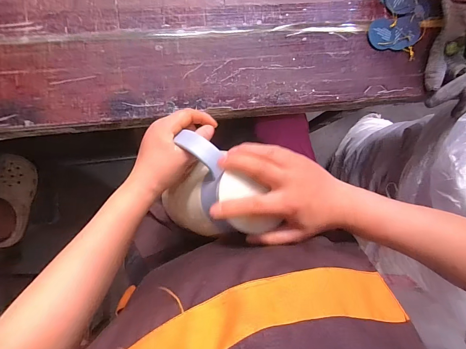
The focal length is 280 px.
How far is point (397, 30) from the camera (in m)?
0.482
